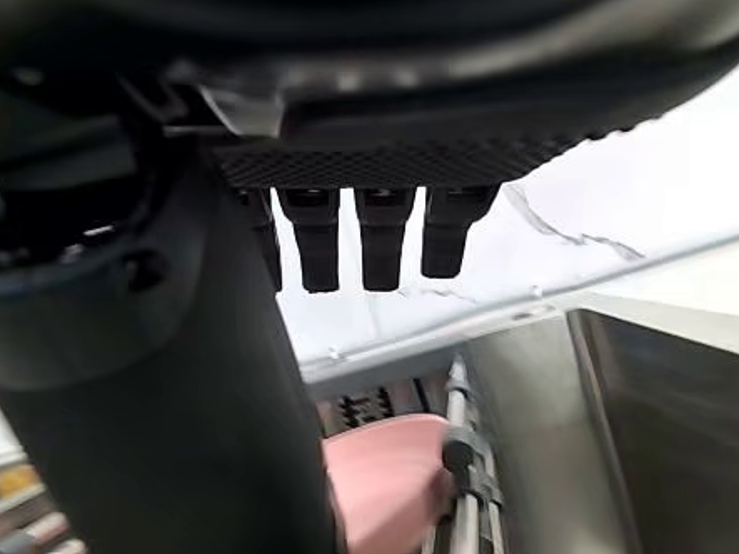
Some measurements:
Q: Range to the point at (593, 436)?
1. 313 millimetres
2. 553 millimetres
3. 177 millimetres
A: 1. 313 millimetres
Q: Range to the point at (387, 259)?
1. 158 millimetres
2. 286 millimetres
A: 1. 158 millimetres
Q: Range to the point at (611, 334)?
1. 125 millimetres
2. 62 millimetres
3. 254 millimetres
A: 3. 254 millimetres
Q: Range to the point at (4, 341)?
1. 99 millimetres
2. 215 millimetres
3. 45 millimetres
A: 3. 45 millimetres
